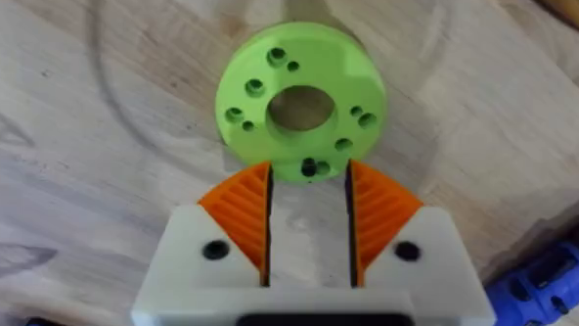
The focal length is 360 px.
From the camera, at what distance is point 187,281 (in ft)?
0.443

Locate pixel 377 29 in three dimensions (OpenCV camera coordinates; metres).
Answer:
(0.044, -0.067, 0.178)

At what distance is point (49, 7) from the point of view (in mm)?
173

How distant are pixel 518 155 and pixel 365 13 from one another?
139 millimetres

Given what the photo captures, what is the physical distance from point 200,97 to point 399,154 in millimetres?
125

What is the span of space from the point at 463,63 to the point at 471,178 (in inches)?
3.34

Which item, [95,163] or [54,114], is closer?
[54,114]

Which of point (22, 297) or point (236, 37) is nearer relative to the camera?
point (236, 37)

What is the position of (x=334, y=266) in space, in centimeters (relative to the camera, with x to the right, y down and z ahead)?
(3.6, 8.4, 29.0)

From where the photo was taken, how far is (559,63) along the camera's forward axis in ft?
0.618

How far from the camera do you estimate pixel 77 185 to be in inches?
9.38

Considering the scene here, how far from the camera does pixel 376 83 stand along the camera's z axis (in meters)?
0.174

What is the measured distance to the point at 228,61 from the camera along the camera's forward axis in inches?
7.40

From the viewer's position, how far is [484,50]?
0.184m

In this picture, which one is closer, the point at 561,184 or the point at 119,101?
the point at 119,101

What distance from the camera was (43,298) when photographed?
0.313 meters

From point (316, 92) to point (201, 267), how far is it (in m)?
0.108
